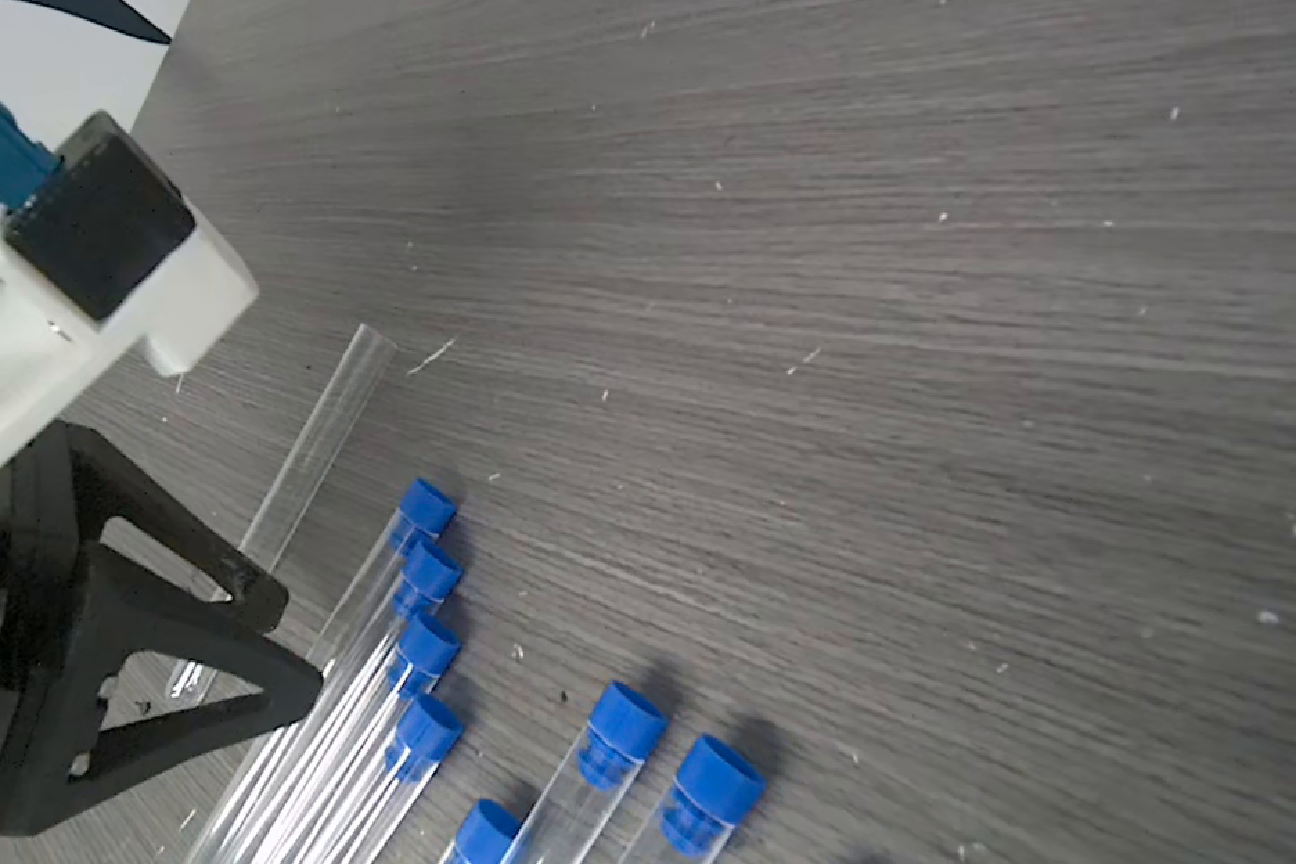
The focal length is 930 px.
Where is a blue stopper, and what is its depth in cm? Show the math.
Pixel: (716, 785)
Endpoints: (675, 848), (737, 754)
Size in pixels = √((737 − 675)² + (848 − 754)²) = 113 px
Real size ≈ 2.4 cm
Depth = focal length × real size / size in pixels = 930 × 2.4 / 113 = 19.8 cm
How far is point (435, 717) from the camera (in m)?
0.254
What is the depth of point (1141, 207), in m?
0.184
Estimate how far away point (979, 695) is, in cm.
17.4
